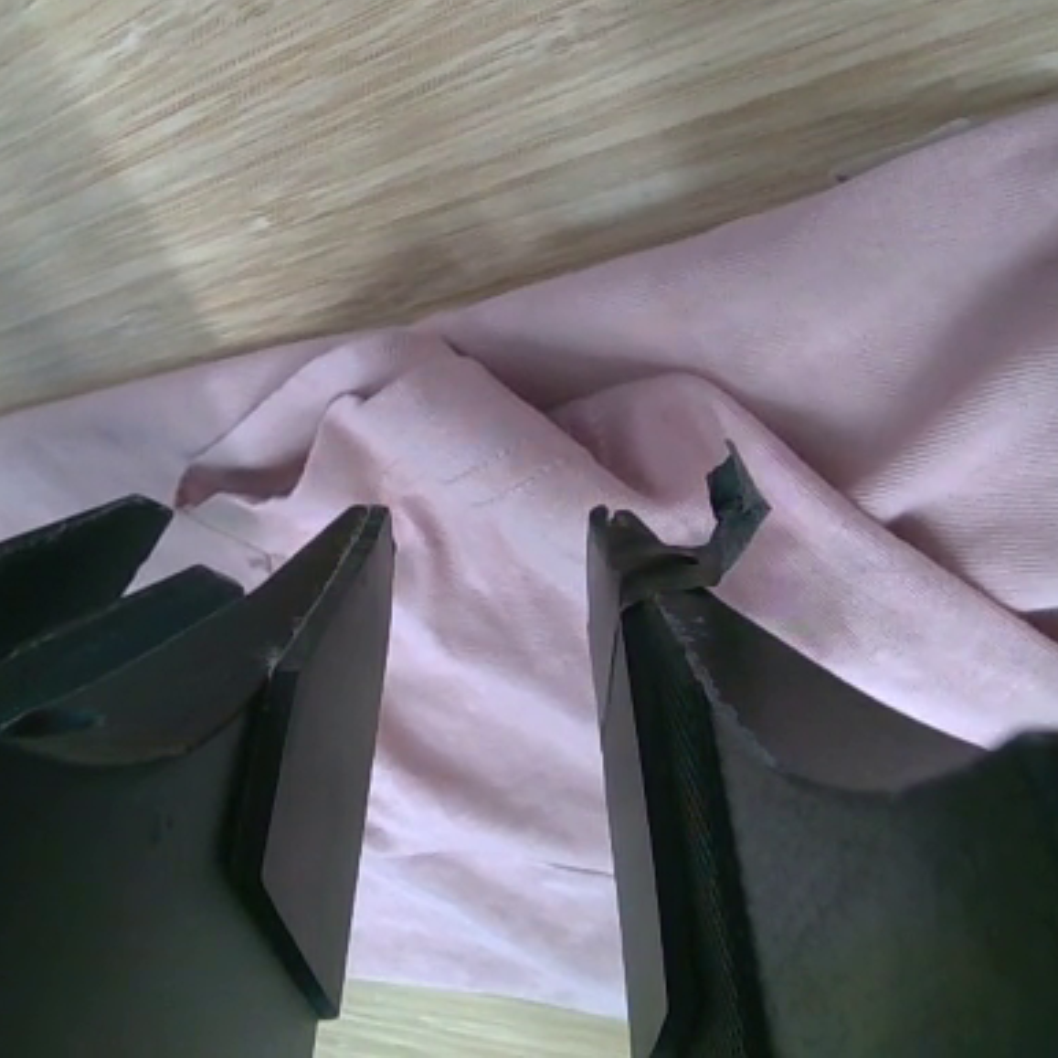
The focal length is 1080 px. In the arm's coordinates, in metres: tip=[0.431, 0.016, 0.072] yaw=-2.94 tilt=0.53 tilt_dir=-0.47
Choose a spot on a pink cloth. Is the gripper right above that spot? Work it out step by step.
Pink cloth: at (1040, 379)
Going straight down, the gripper lands at: (604, 374)
Error right in the image ≈ 0.065 m
Error up in the image ≈ 0.022 m
Image right, in the arm's axes = (cos(yaw), sin(yaw)) = (cos(-2.94), sin(-2.94)) = (-0.980, -0.200)
Image up, in the arm's axes = (-sin(yaw), cos(yaw)) = (0.200, -0.980)
Move = error right * image right + error up * image up = 0.065 * (-0.980, -0.200) + 0.022 * (0.200, -0.980) = (-0.059, -0.035) m
Target = tip + move = (0.431, 0.016) + (-0.059, -0.035) = (0.372, -0.019) m
Distance to move = sqrt((-0.059)^2 + (-0.035)^2) = 0.069 m
Lined up (within 0.02 m)? 0.069 >= 0.02, so no
